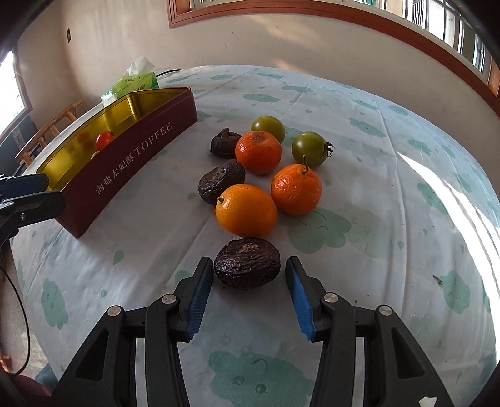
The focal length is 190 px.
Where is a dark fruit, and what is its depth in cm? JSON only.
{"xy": [247, 263], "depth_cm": 10.0}
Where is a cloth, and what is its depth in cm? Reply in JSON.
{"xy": [402, 229], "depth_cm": 13.7}
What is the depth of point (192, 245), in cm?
13.8
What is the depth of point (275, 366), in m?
0.088
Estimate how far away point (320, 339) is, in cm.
6.2
